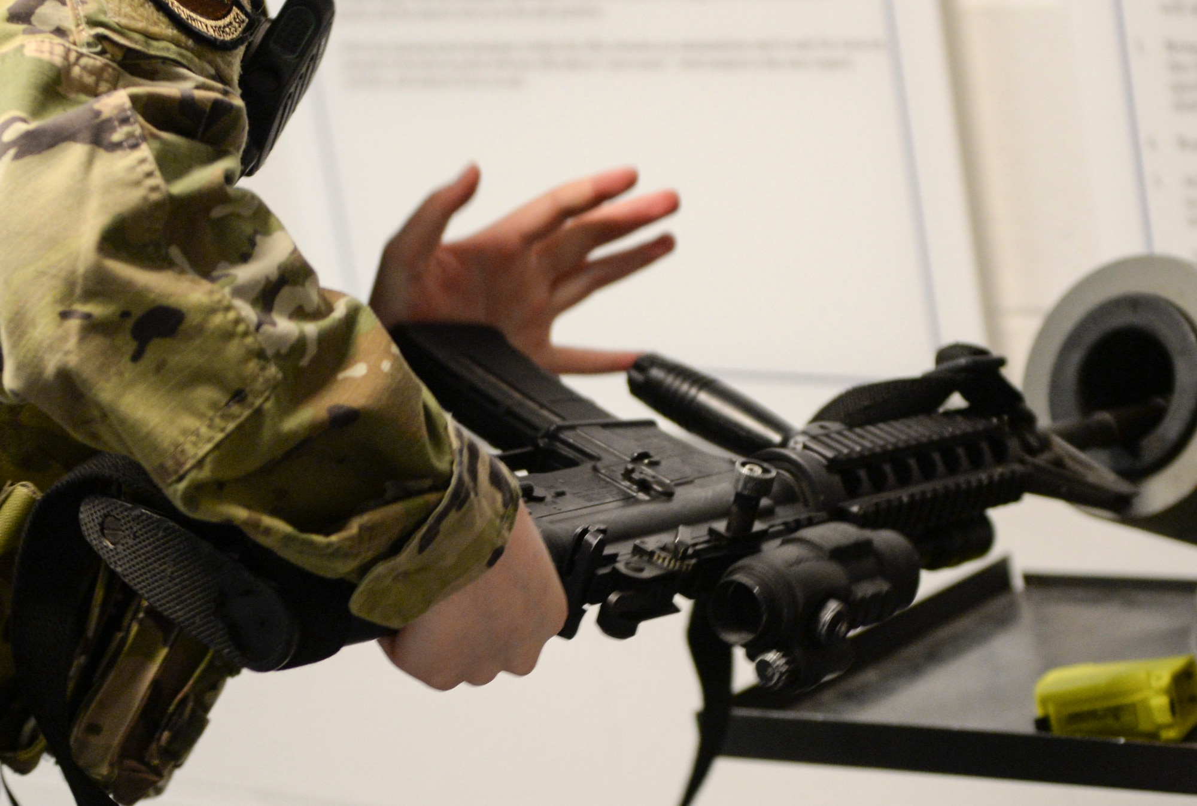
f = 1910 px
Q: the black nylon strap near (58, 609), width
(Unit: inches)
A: around 1.4 in
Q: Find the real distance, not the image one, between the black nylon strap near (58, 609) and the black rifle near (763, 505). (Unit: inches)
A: around 14.8 in
